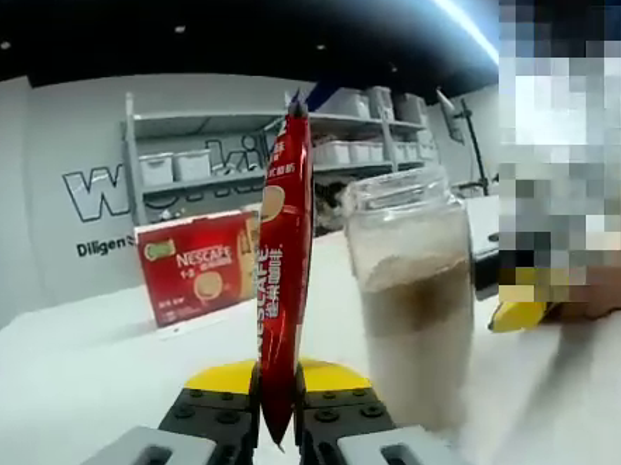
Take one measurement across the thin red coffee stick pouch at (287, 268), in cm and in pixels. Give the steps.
Physical span: about 1.6 cm
Edges: (258, 266), (308, 271)
Span in the image = sqrt((308 - 258)^2 + (271 - 266)^2) = 50 px
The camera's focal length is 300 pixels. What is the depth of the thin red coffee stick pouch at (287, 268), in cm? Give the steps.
Distance = focal length * physical span / span in the image = 300 * 1.6 / 50 = 9.6 cm
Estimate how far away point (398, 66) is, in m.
3.596
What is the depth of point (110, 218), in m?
2.292
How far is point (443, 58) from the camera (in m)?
3.385
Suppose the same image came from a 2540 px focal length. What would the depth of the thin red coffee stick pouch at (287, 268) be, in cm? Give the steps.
Distance = focal length * physical span / span in the image = 2540 * 1.6 / 50 = 81.3 cm
